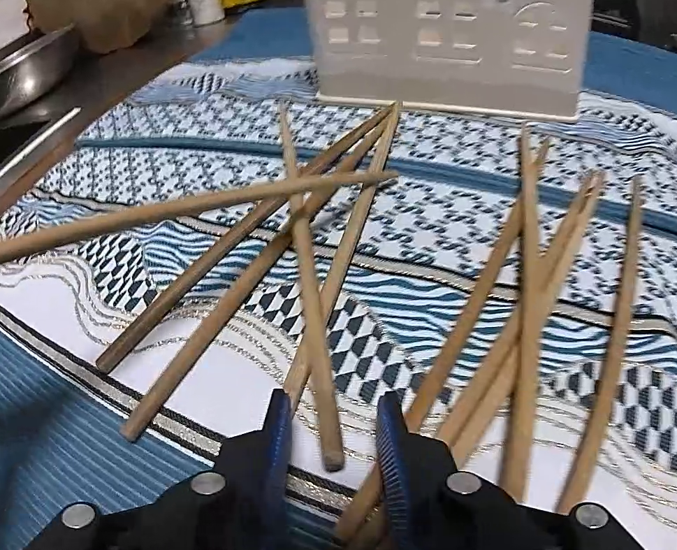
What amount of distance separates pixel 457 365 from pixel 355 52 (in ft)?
0.721

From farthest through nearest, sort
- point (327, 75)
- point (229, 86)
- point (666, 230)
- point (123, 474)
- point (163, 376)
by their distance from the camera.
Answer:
point (229, 86) > point (327, 75) > point (666, 230) > point (163, 376) > point (123, 474)

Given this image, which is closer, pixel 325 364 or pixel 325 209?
pixel 325 364

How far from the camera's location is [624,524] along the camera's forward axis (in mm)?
98

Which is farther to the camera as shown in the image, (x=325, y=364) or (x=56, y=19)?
(x=56, y=19)

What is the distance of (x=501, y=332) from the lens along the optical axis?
0.151m

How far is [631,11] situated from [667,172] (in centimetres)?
62.8

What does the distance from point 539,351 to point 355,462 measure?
0.249 ft

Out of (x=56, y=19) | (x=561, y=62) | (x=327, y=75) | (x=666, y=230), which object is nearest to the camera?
(x=666, y=230)

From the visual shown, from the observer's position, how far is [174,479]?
0.130 m

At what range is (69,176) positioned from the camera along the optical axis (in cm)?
29.4

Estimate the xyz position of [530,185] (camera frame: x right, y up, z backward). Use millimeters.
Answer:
(100, 47, -205)

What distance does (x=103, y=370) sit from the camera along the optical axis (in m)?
0.163

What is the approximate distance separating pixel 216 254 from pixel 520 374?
0.462 ft

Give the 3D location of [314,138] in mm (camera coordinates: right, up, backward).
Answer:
(-15, 85, -261)

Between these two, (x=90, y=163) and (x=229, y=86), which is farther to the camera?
(x=229, y=86)

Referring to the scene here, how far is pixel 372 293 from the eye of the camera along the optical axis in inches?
6.91

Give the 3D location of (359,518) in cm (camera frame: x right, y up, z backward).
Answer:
(0.7, -7.2, -11.3)

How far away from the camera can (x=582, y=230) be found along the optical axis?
0.182 metres

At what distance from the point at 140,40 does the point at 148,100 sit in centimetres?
49.7

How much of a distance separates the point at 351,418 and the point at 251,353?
1.88 inches

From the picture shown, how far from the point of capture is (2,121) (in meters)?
0.550

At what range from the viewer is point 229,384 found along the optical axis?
15.4 cm
